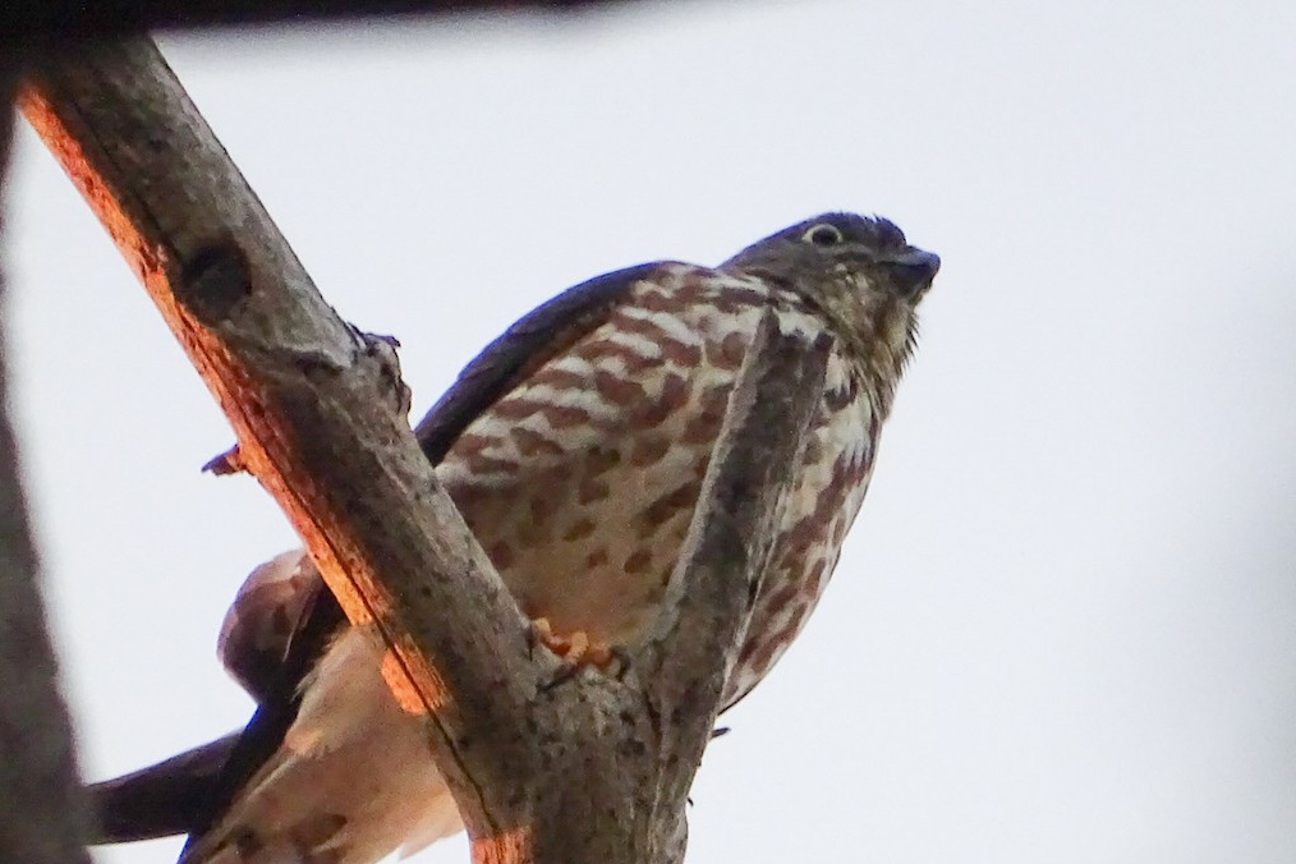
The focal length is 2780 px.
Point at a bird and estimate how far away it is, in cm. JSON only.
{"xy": [566, 555], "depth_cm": 80.4}
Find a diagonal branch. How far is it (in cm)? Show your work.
Pixel: (299, 401)
Edge pixels: (84, 59), (527, 770)
Size in pixels = √((527 − 84)² + (770 − 59)²) = 838 px
True size ≈ 19.3 cm
Depth = focal length × true size / size in pixels = 2780 × 19.3 / 838 = 64.0 cm
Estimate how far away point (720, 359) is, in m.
0.832
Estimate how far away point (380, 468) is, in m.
0.639
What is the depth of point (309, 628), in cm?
79.5
